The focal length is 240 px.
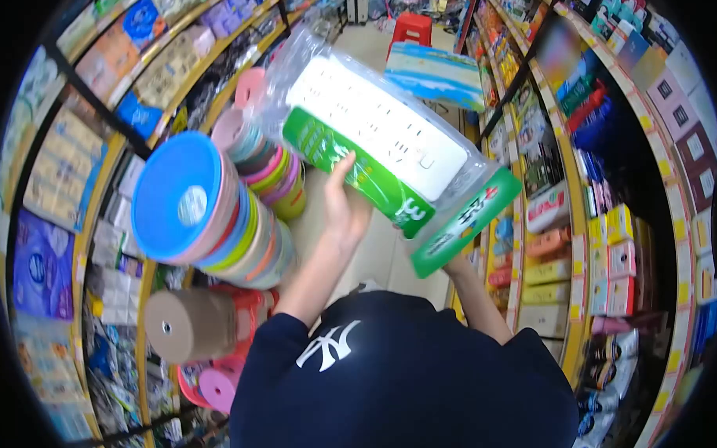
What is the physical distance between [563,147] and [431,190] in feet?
1.671

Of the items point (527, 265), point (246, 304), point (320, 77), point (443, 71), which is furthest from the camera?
point (443, 71)

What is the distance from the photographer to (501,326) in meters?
0.339

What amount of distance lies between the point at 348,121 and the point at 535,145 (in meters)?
0.713

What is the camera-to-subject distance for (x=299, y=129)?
0.267 metres

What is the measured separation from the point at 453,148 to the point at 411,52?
4.758 ft

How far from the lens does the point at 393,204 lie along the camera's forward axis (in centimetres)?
27.4

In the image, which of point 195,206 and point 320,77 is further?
point 195,206

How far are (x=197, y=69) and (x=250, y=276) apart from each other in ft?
2.918

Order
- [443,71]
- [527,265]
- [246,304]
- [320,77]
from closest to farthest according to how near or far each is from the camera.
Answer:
[320,77], [527,265], [246,304], [443,71]

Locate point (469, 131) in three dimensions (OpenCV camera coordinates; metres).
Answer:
(0.782, -0.653, 1.486)

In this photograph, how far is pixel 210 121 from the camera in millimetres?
874

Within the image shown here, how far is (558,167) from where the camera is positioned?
0.564 meters

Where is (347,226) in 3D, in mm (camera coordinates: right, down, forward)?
(-13, 3, 292)

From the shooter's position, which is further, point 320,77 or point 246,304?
point 246,304

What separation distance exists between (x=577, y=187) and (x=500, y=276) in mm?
475

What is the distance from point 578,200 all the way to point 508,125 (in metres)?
0.533

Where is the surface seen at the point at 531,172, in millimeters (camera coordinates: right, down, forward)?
(576, -174, 635)

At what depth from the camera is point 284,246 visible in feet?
3.325

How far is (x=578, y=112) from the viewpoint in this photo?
378 millimetres

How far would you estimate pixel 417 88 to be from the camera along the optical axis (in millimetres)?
1153

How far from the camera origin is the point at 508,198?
0.230m
